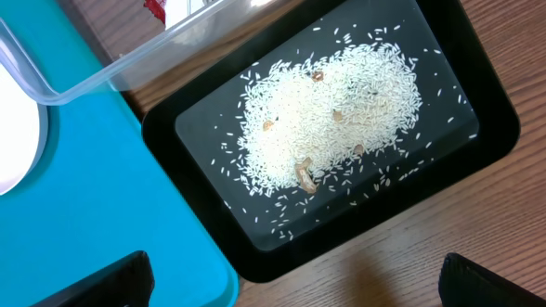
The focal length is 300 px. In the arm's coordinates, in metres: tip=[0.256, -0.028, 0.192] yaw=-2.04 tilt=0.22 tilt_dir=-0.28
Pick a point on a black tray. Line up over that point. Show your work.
Black tray: pixel (474, 140)
Where the gripper would land: (304, 150)
Gap right in the picture ≈ 0.158 m
Gap up in the picture ≈ 0.012 m
Picture right, in the arm's axes = (cos(yaw), sin(yaw)) = (cos(-2.04), sin(-2.04)) = (-0.452, -0.892)
Picture up, in the arm's axes = (-sin(yaw), cos(yaw)) = (0.892, -0.452)
Move = gap right × picture right + gap up × picture up = 0.158 × (-0.452, -0.892) + 0.012 × (0.892, -0.452) = (-0.061, -0.146) m
Target = tip + move = (0.256, -0.028) + (-0.061, -0.146) = (0.195, -0.174) m
Distance to move = √((-0.061)² + (-0.146)²) = 0.158 m
Lined up already (within 0.02 m)? 0.158 ≥ 0.02, so no
